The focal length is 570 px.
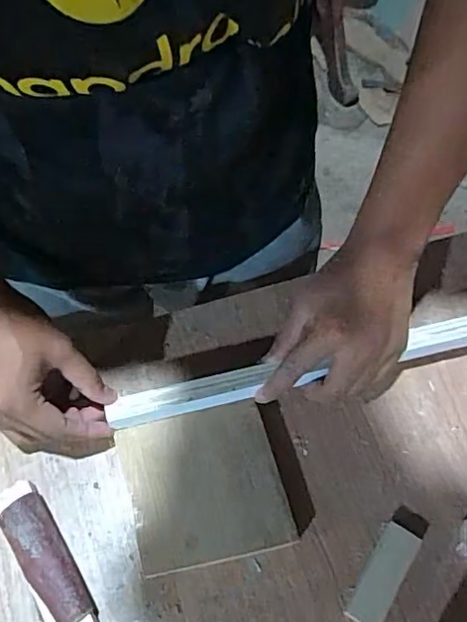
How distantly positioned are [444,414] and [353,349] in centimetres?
12.5

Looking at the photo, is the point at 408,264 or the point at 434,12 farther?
the point at 408,264

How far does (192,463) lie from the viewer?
44.0 centimetres

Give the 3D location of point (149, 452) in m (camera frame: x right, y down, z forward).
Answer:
(-0.068, 0.115, 0.440)

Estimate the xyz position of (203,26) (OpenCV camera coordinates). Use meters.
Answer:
(-0.015, -0.136, 0.304)

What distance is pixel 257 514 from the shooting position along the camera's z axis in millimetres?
419

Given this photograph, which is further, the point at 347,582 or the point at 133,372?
the point at 133,372

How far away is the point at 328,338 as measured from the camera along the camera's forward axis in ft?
1.40

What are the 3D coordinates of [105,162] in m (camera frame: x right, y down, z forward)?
(-0.082, -0.090, 0.379)

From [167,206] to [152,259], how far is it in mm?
83

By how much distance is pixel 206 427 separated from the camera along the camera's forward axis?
1.488 feet

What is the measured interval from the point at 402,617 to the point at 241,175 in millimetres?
351

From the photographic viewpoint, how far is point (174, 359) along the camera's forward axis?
0.50 m

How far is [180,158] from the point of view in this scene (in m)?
0.39

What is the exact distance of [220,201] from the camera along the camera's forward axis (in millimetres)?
451

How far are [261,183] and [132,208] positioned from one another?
4.55 inches

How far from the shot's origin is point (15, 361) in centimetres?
38.6

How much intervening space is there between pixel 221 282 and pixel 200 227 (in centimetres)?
11.8

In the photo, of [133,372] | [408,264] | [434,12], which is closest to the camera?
[434,12]

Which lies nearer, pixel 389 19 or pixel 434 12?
pixel 434 12

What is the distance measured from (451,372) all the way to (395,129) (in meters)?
0.21

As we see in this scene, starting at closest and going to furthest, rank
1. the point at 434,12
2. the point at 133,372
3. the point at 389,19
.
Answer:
the point at 434,12
the point at 133,372
the point at 389,19

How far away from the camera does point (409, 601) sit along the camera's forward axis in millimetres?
401
